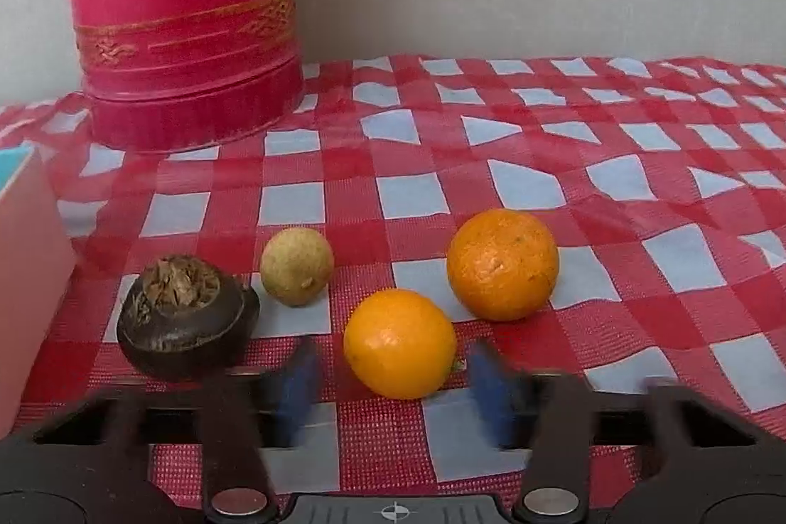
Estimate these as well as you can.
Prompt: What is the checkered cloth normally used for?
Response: It is normally used to cover and protect a table.

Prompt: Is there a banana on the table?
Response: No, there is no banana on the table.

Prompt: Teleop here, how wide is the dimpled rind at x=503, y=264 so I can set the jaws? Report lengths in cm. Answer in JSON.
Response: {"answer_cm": 3.8}

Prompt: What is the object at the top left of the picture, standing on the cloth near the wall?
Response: A pinkish-red cylindrical container

